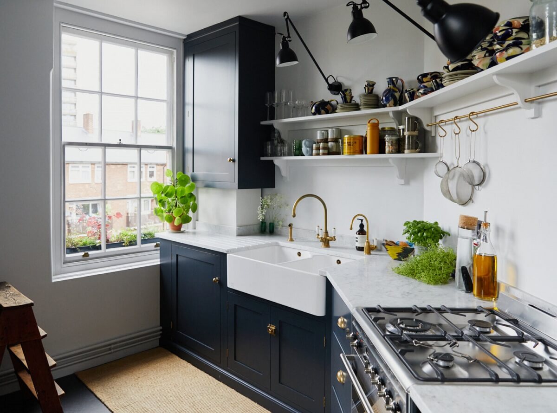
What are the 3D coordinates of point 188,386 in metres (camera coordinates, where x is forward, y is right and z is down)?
(2.89, -0.61, 1.22)

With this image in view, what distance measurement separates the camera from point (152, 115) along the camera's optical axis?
11.8 feet

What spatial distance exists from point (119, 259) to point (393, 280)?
2286mm

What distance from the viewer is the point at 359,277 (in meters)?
2.05

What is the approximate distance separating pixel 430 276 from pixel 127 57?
2.85m

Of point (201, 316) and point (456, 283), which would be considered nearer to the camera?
point (456, 283)

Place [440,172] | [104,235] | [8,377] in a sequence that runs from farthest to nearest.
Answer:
[104,235] → [8,377] → [440,172]

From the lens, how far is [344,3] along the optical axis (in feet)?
9.64

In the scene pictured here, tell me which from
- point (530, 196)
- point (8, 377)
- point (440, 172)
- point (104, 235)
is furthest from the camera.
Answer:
point (104, 235)

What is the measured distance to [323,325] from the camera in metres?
2.22

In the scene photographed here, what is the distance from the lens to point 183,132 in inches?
147

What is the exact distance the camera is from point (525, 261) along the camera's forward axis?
5.33ft

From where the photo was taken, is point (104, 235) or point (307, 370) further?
point (104, 235)

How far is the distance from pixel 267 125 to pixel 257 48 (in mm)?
588

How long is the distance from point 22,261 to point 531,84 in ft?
9.69

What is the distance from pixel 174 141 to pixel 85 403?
2103 mm

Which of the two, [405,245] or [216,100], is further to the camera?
[216,100]

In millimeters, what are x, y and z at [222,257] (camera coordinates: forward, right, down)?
(2887, -380, 346)

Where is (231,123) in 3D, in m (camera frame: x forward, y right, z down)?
(3.24, -0.36, -0.63)

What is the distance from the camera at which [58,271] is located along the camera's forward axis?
10.2 feet

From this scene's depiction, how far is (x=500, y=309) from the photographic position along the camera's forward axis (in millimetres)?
1617

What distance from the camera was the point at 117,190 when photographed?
3.40 metres

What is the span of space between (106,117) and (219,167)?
957 mm
